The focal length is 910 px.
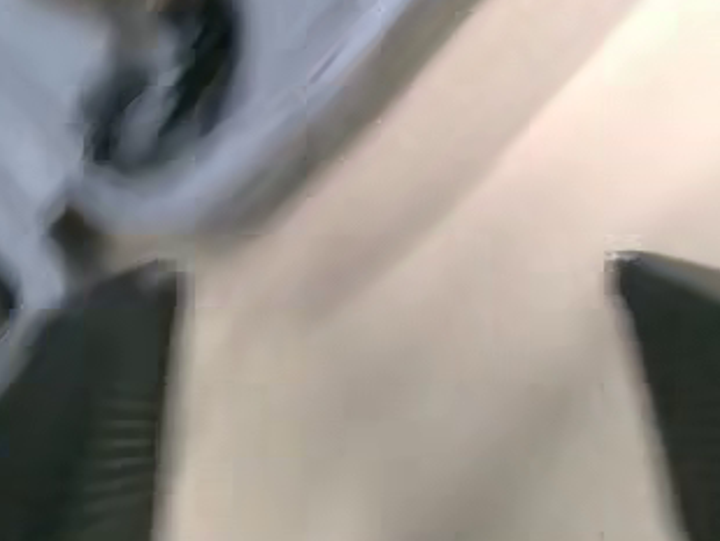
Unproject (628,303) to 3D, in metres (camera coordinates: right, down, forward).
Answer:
(0.032, 0.004, 0.114)

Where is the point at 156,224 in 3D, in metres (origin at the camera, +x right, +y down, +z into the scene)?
(-0.030, -0.007, 0.132)

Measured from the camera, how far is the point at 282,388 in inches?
5.44

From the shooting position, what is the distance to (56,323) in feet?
0.283

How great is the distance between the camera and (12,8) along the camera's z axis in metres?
0.141

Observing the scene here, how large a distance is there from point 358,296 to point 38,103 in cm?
5.7

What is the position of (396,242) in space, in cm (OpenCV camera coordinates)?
(0.5, -0.4, 14.0)

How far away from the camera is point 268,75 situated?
0.473ft

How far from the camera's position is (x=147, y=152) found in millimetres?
139

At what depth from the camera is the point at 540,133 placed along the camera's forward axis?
140mm

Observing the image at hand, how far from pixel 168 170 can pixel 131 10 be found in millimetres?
26

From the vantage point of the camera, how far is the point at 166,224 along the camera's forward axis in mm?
132

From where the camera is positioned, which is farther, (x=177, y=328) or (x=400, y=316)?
(x=400, y=316)

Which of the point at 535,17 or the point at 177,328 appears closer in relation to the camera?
the point at 177,328

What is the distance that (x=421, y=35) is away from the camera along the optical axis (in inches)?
5.57

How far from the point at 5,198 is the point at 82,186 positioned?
12mm

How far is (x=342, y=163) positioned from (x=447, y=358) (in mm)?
36

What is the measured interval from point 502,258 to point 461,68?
33 mm

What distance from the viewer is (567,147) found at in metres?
0.138

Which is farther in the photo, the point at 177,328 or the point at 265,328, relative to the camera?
the point at 265,328
